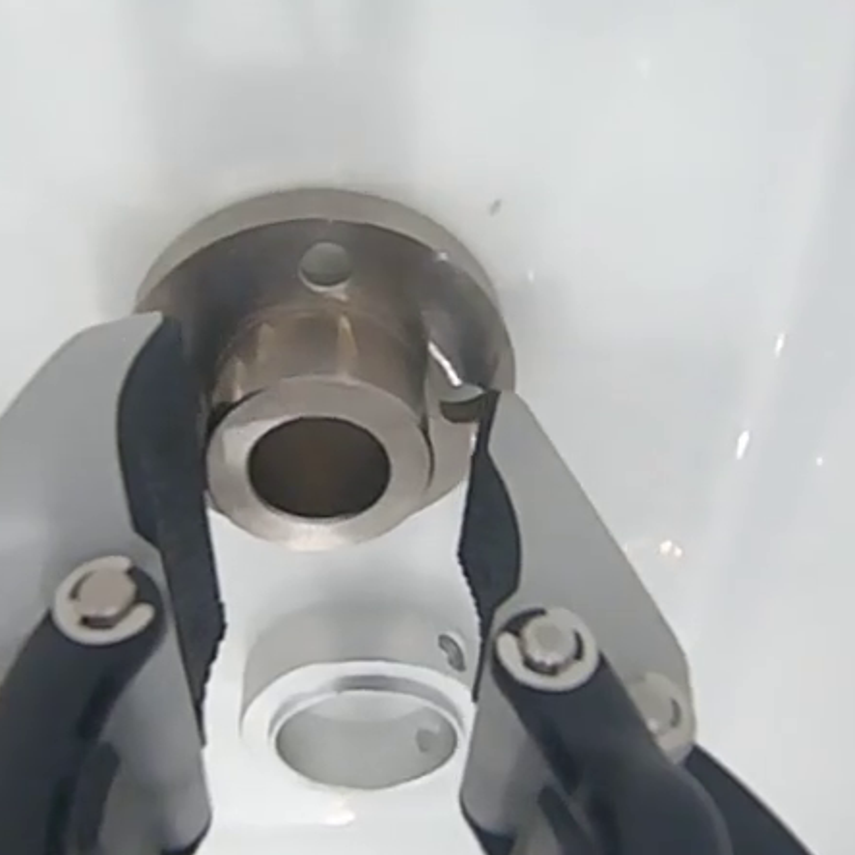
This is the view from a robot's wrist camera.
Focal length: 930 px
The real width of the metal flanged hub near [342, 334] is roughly 4 cm.
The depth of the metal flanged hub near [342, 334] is 12 cm.
